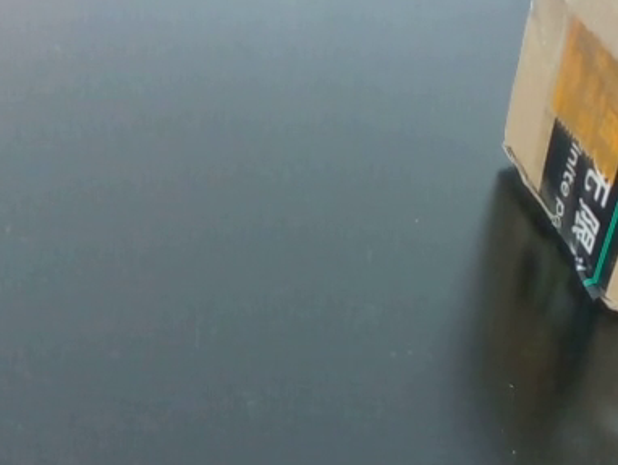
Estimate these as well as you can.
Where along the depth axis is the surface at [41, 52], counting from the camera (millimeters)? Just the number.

463

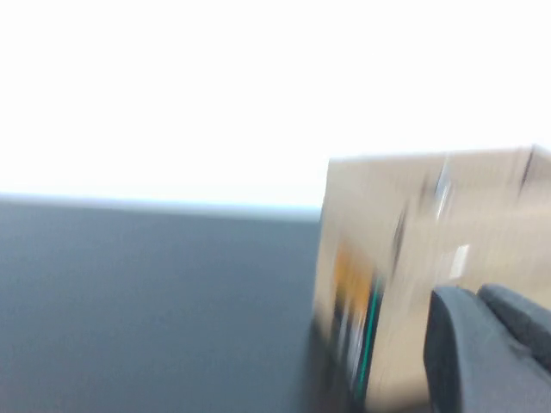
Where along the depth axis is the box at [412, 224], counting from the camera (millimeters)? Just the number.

302

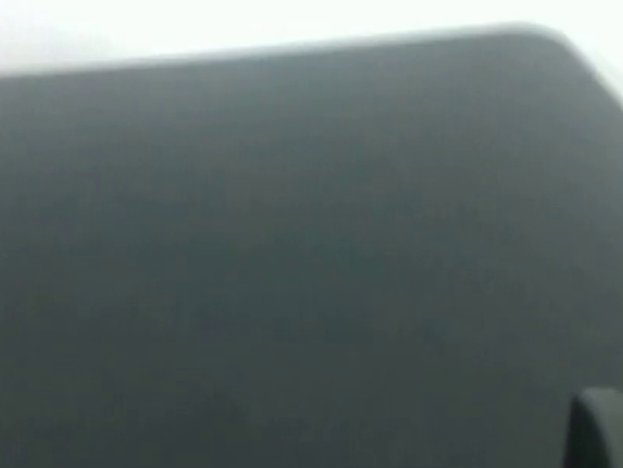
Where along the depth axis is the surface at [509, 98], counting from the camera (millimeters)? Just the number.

529

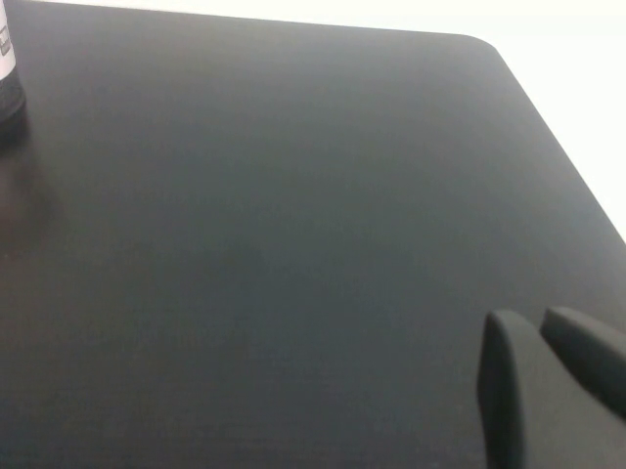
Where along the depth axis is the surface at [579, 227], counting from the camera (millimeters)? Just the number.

373

